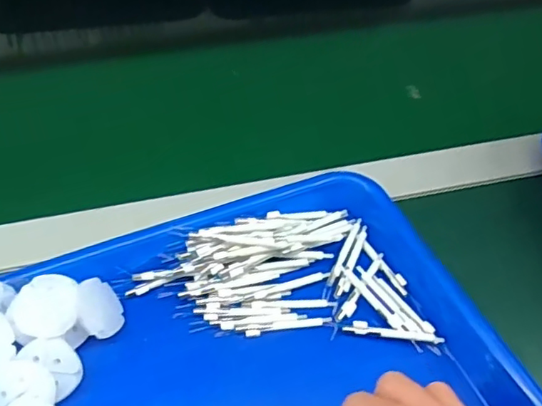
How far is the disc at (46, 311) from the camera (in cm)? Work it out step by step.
Opposite edges: (6, 310), (78, 310)
Actual size ≈ 4.0 cm
Apparent size = 78 - 6 = 72 px
Focal length ≈ 560 px
Distance from the camera = focal length * actual size / apparent size = 560 * 4.0 / 72 = 31.1 cm
